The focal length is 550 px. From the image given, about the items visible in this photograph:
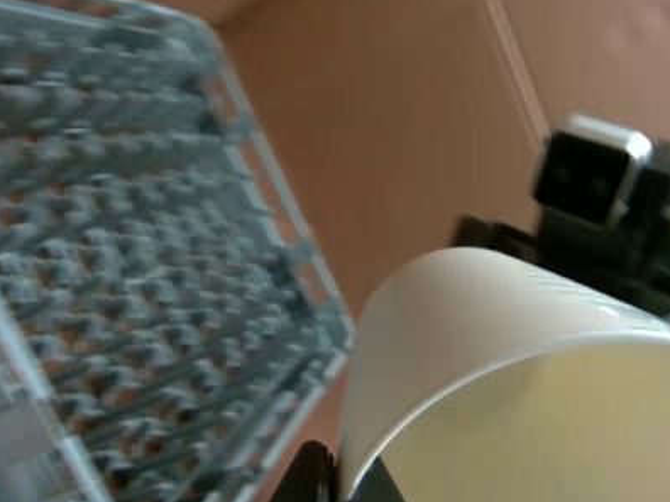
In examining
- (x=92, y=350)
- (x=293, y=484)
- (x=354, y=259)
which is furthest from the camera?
(x=354, y=259)

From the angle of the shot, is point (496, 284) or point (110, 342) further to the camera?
point (110, 342)

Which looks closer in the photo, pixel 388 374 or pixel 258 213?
pixel 388 374

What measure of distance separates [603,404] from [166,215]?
0.59 meters

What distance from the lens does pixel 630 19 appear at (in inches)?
33.76

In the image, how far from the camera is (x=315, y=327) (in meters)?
0.80

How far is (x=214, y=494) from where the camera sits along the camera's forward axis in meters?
0.48

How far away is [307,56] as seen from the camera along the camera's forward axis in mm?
1015

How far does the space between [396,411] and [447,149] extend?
944 millimetres

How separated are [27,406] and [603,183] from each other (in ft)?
1.15

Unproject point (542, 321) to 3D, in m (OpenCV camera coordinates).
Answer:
(0.030, 0.010, 0.078)

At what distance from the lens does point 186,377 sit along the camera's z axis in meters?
0.57

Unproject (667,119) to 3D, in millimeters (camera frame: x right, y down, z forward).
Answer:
(525, -208, 869)

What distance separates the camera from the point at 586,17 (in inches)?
34.40

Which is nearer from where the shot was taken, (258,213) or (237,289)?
(237,289)

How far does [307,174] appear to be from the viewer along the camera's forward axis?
3.481 ft

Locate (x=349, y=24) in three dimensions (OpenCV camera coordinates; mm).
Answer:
(26, -398, 981)

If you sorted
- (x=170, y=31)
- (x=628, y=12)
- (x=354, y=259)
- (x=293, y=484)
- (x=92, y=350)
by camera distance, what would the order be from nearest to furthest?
(x=293, y=484)
(x=92, y=350)
(x=170, y=31)
(x=628, y=12)
(x=354, y=259)

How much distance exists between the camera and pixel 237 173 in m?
0.78

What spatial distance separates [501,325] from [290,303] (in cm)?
72.3

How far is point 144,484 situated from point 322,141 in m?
0.71

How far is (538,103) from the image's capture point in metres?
0.92

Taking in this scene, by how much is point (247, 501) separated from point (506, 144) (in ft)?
2.39
